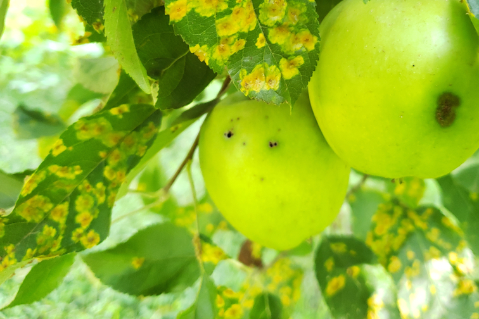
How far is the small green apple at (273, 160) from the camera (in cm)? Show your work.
Endpoints: (283, 103), (283, 250)
True size ≈ 6.1 cm
Size in the image = 250 − 103 = 147 px
Focal length ≈ 480 px
Depth = focal length × true size / size in the image = 480 × 6.1 / 147 = 19.9 cm
